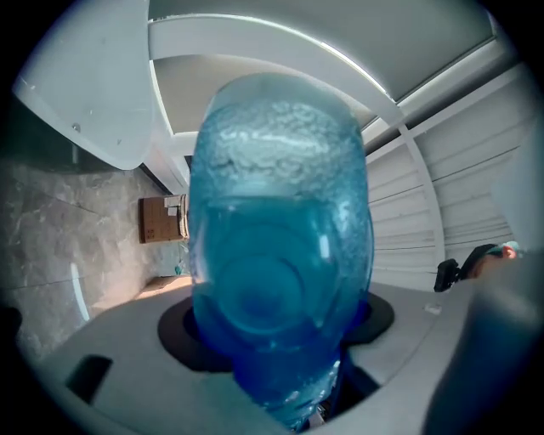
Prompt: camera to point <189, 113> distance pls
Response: 2.6 ft

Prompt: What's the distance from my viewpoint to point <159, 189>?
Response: 4.5 ft

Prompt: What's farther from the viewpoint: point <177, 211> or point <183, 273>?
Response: point <183, 273>

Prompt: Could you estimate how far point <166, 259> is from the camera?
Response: 4.7 ft

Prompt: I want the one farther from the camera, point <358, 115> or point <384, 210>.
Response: point <384, 210>

